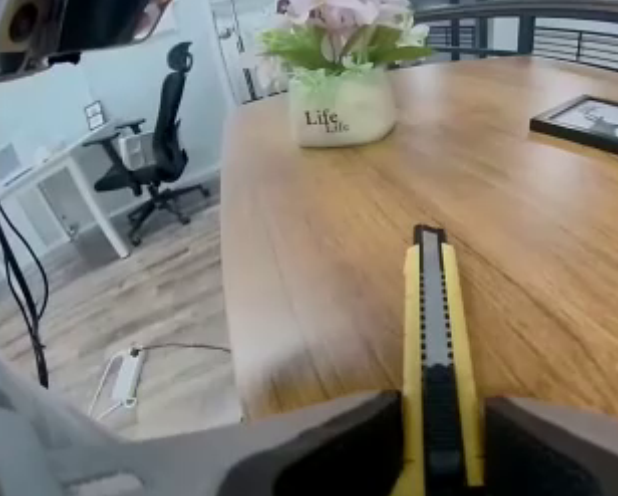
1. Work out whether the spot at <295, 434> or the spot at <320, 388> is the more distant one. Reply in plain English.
The spot at <320, 388> is more distant.
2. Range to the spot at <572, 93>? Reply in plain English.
It's 35.8 cm away.
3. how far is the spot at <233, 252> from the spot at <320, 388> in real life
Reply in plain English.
That's roughly 13.4 cm.
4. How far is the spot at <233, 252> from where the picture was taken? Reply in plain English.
Close to 23.6 cm.
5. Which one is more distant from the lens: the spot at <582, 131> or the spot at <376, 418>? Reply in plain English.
The spot at <582, 131> is farther.
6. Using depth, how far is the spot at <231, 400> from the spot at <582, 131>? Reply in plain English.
My estimate is 116.3 cm.
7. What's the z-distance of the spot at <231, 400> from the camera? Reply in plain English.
That's 101.8 cm.
